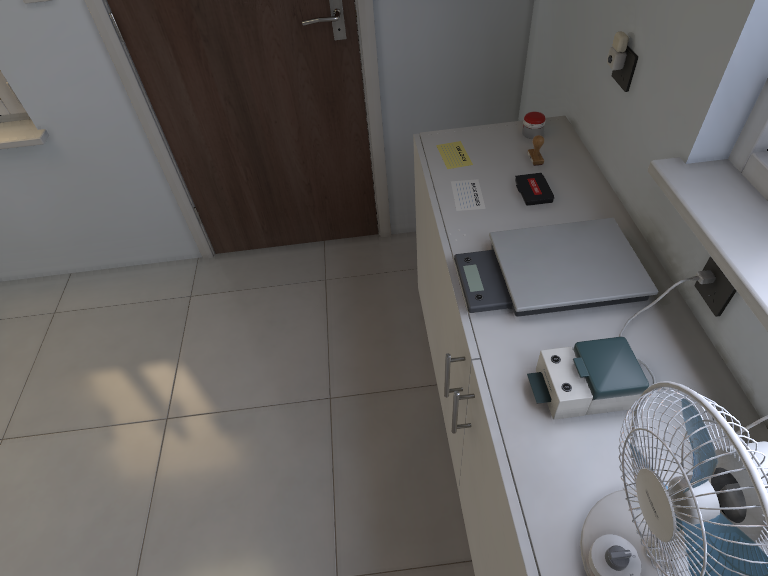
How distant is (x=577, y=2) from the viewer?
1468 millimetres

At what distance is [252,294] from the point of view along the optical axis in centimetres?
231.7

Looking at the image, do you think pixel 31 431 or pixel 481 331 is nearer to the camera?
pixel 481 331

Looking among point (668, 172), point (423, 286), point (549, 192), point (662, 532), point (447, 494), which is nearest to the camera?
point (662, 532)

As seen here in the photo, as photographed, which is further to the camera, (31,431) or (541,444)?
(31,431)

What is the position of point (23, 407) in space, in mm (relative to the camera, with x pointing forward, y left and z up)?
(2007, 1376, -456)

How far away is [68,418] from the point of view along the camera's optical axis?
1.961 metres

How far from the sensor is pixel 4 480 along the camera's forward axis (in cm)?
181.4

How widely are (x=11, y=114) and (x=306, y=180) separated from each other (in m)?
1.124

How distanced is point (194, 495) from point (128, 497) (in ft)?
0.732

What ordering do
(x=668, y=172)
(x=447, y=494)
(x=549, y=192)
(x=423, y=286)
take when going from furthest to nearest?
(x=423, y=286) → (x=447, y=494) → (x=549, y=192) → (x=668, y=172)

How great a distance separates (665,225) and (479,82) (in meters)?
1.074

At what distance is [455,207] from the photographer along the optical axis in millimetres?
1383

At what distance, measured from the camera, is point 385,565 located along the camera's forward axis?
1553mm

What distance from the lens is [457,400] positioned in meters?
1.079

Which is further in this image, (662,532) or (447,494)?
(447,494)

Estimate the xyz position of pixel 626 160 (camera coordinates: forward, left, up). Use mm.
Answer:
(1305, -602, 317)

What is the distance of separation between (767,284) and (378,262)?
5.511 ft

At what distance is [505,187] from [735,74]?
58.3 cm

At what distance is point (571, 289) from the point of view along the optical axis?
3.630ft

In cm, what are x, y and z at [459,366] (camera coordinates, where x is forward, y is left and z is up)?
(124.7, -17.9, -18.6)

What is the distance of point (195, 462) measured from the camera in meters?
1.810

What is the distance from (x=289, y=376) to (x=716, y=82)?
1.604 meters
